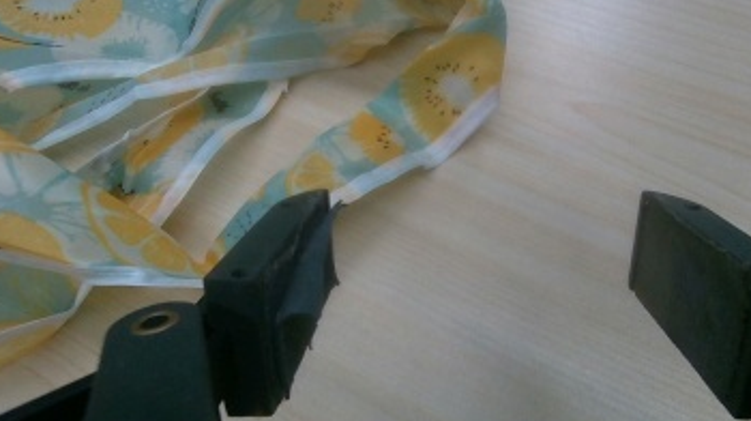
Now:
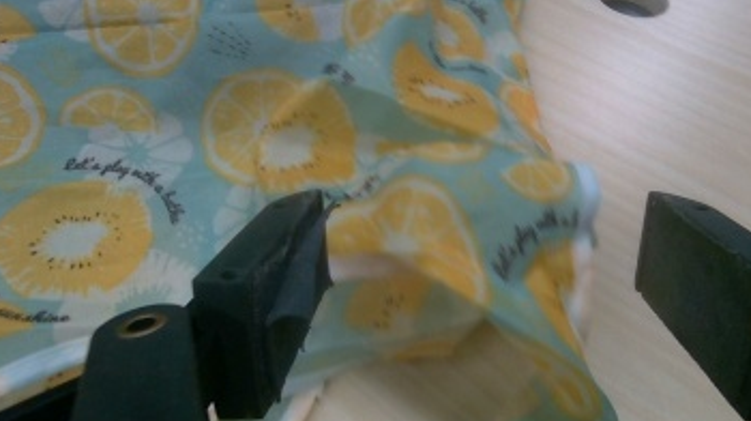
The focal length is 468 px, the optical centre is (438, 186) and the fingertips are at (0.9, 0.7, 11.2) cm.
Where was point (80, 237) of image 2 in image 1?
[58, 0]
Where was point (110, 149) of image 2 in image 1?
out of view
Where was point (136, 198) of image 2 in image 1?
out of view
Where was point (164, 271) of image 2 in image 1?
[138, 28]
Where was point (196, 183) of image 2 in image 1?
out of view
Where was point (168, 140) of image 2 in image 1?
out of view
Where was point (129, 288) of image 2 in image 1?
[110, 38]
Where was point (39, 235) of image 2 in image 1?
out of view
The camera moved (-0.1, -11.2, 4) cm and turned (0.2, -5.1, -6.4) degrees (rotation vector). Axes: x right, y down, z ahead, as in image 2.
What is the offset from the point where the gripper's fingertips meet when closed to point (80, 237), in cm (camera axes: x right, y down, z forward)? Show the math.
Same point in image 1: (58, 0)
Lens distortion: small
With the camera's turn undone = (58, 0) rotated by (-0.2, 5.1, 6.4) degrees = (144, -23)
Disparity in y = -23 − 237 = -260 px
Pixels from centre = -23 − 186 = -209 px
Depth = (focal length × move down − pixels from centre × move ahead) ÷ disparity = (468 × (-11.2) − (-209) × 4) ÷ (-260) = (-5241.6 − (-836)) ÷ (-260) = -4405.6 ÷ (-260) = 16.9 cm
Right of the camera ≈ -13.1 cm
Down from the camera ≈ 1.9 cm
Offset = (right, down, depth) − fingertips = (-13.1, 1.9, 16.9) − (0.9, 0.7, 11.2) = (-14.0, 1.2, 5.7) cm
If I closed now, would that point be between the fingertips? no
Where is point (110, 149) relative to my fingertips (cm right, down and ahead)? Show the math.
Same point in image 1: out of view, so can't triangulate
Depth by eye ≈ 19.7 cm
Right of the camera ≈ -14.0 cm
Down from the camera ≈ -1.6 cm
Offset = (right, down, depth) − fingertips = (-14.0, -1.6, 19.7) − (0.9, 0.7, 11.2) = (-14.9, -2.3, 8.5) cm
If I closed now, would that point be between the fingertips? no
